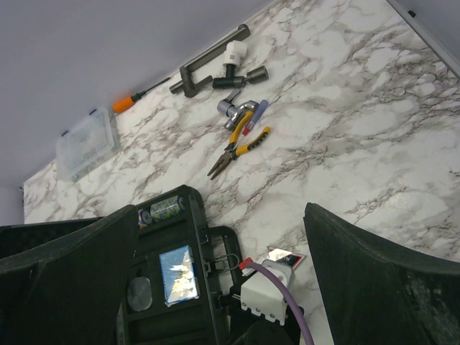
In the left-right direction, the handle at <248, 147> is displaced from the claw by 4.0 centimeters right.
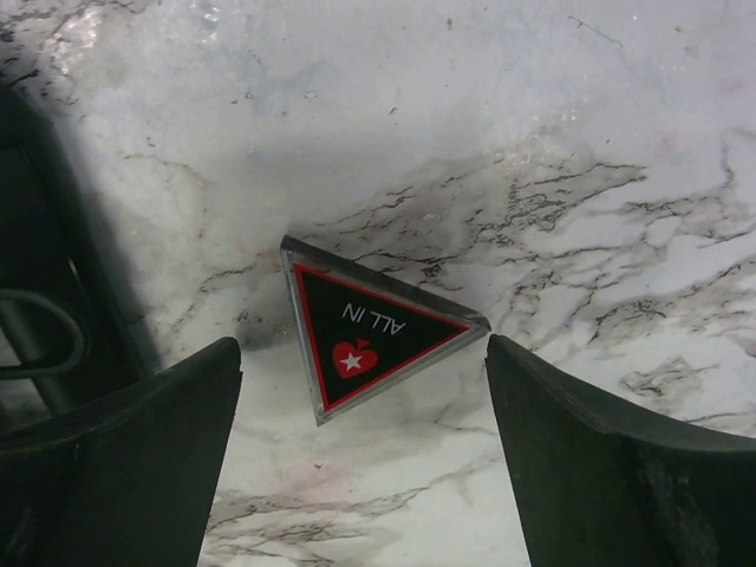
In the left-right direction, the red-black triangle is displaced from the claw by 0.2 centimeters right.
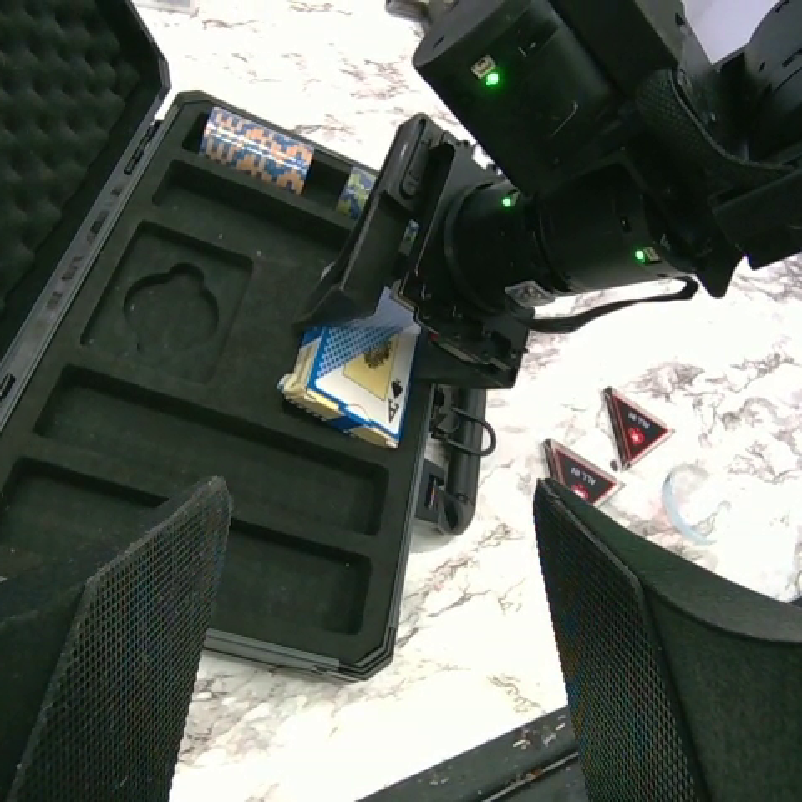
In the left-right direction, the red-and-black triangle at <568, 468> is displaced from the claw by 12.3 centimeters right.
